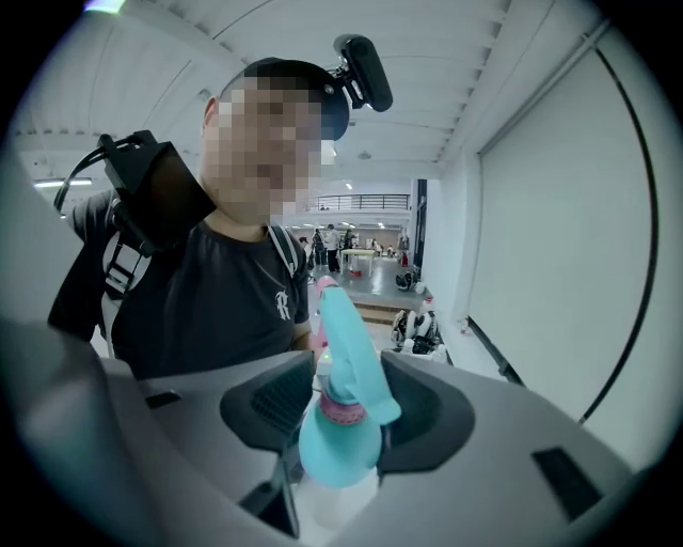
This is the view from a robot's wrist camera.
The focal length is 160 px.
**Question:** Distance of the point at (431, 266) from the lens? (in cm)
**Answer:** 321.9

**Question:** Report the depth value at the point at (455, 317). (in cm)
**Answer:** 194.5

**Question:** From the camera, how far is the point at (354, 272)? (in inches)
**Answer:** 211.4

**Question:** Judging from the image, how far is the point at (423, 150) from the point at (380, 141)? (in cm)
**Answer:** 72.9

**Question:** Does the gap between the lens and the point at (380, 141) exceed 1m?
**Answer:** yes

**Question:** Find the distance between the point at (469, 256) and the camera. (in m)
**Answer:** 1.748

